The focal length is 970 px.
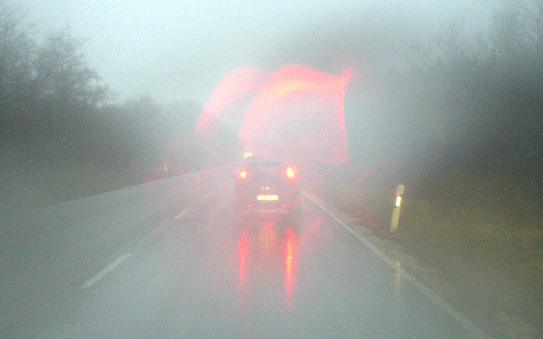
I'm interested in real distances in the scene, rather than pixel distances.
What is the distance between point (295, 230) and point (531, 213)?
5874 mm

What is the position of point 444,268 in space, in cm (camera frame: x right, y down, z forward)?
(234, 137, 1303)

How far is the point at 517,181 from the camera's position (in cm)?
2691

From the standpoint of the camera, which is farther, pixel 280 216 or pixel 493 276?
pixel 280 216

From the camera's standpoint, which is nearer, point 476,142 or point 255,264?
point 255,264

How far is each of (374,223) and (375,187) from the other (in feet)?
2.28

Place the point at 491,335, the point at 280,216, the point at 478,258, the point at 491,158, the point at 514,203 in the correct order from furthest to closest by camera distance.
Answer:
the point at 491,158, the point at 514,203, the point at 280,216, the point at 478,258, the point at 491,335

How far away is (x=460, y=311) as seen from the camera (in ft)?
31.5

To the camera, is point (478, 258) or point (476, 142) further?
point (476, 142)

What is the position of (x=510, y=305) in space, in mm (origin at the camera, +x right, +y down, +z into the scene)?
(2409, 1386, 9689)

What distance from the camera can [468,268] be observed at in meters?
12.7

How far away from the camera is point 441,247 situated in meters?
15.7

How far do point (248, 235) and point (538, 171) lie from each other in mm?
7737

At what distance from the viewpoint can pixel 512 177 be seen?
27.2m

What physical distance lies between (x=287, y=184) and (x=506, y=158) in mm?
7360

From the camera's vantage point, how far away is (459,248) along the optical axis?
15588 mm

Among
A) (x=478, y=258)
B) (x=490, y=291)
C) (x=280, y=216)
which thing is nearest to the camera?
(x=490, y=291)

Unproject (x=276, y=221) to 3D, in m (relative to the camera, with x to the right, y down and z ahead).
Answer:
(0.15, 1.30, 23.01)

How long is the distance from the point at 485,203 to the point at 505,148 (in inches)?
68.9

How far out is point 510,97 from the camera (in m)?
29.5

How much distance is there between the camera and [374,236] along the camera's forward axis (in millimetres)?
18528

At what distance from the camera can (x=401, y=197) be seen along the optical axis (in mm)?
18749

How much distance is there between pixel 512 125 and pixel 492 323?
745 inches
